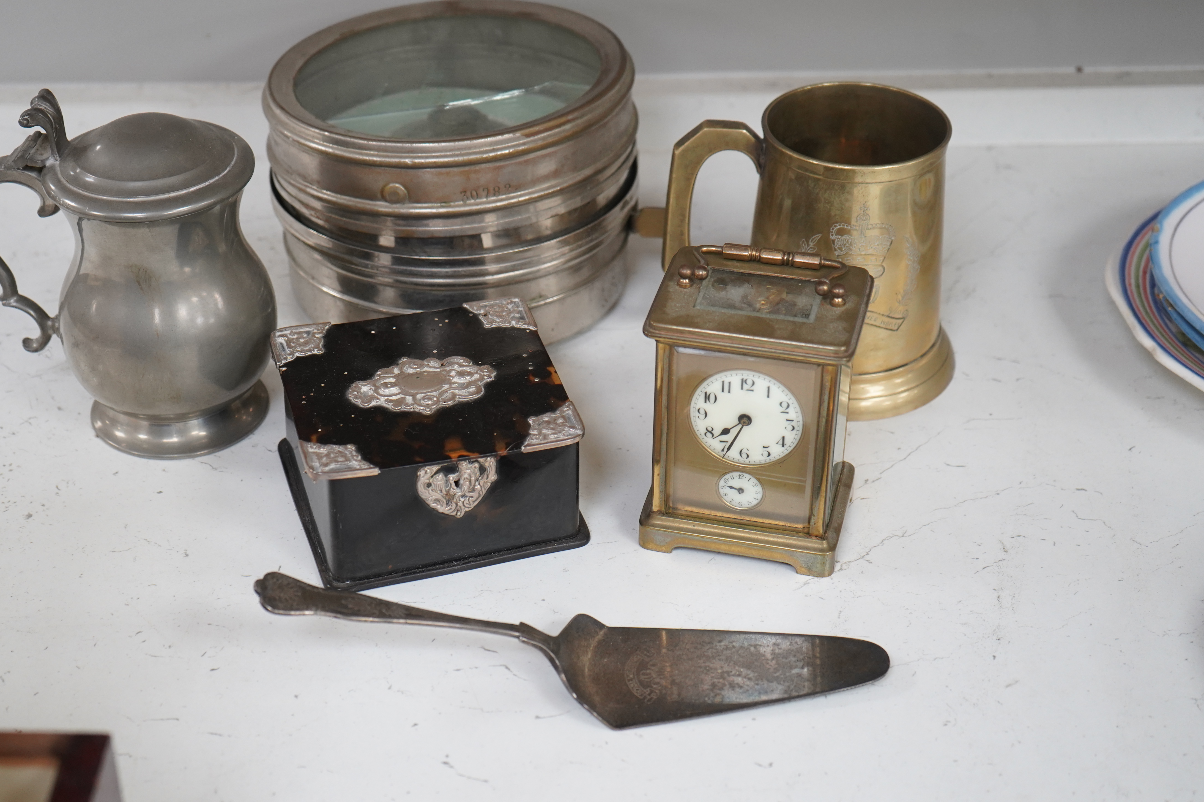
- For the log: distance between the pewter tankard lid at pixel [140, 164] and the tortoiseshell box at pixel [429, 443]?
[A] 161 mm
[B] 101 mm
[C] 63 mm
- [A]
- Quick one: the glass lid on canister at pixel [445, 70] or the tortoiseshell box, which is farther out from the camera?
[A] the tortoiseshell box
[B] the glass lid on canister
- [B]
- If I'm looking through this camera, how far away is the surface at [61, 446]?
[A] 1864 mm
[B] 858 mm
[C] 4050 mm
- [B]
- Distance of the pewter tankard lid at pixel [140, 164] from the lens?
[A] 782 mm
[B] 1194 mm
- [A]
